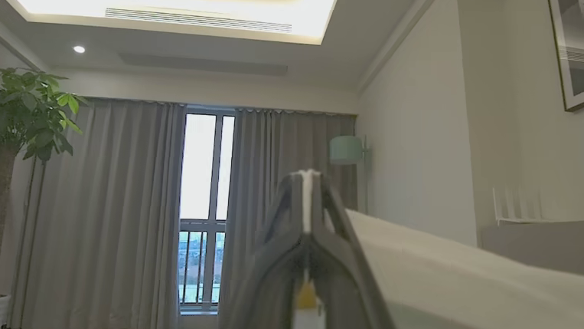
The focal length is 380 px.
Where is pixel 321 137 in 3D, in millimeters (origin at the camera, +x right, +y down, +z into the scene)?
(295, -266, 3689)

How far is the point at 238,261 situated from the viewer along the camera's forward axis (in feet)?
10.728

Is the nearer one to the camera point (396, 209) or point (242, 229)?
point (396, 209)

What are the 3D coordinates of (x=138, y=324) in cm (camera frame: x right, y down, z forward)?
(-126.5, 131.8, 312.1)

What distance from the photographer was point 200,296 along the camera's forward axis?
132.50 inches

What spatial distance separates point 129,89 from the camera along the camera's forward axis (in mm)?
3491

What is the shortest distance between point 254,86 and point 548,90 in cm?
257.8

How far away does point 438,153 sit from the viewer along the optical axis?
81.95 inches

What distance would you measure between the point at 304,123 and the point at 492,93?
205.5 cm

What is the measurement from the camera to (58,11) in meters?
2.827

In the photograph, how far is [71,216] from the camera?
322.4 cm

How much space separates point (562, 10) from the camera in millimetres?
1526

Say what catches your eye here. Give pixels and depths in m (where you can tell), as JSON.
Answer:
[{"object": "garment", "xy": [502, 307]}, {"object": "potted plant", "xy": [9, 116], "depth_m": 2.520}]

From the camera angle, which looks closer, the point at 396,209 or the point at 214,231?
the point at 396,209

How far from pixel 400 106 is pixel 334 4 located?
847 mm

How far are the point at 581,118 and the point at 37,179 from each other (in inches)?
149.99

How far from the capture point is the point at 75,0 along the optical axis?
9.293 feet
